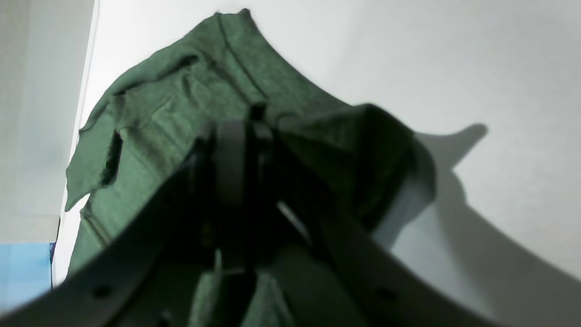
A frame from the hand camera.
Is the surface at (54, 195) farther from the camera than the surface at (349, 255), or is it the other way around?
[1] the surface at (54, 195) [2] the surface at (349, 255)

[1]

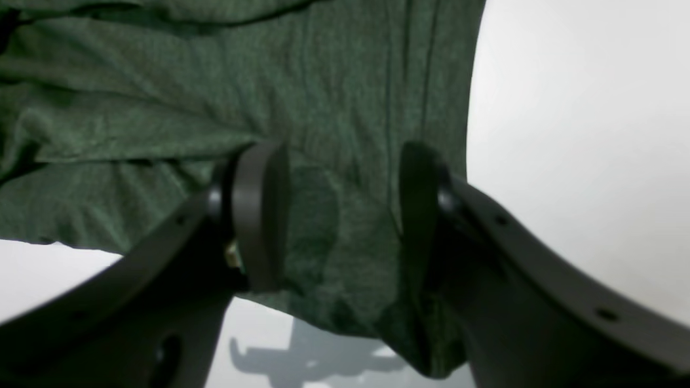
Is the surface at (447, 3) farther from the camera than the surface at (68, 200), or is it the other way around?
[1] the surface at (447, 3) [2] the surface at (68, 200)

[2]

